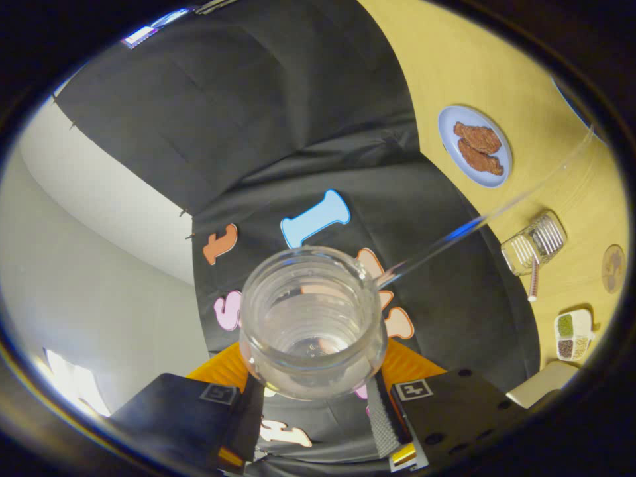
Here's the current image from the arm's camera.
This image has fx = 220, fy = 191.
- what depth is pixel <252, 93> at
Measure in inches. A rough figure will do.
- 20 inches.
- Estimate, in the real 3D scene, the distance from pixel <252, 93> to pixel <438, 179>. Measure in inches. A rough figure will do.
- 28 inches.
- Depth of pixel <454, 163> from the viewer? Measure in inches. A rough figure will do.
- 19 inches.
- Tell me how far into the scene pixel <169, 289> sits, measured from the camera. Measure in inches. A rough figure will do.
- 63 inches.
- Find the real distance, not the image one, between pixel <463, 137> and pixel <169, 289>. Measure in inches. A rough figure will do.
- 88 inches.
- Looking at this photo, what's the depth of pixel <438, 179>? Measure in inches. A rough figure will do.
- 27 inches.
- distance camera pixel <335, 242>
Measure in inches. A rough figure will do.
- 31 inches.
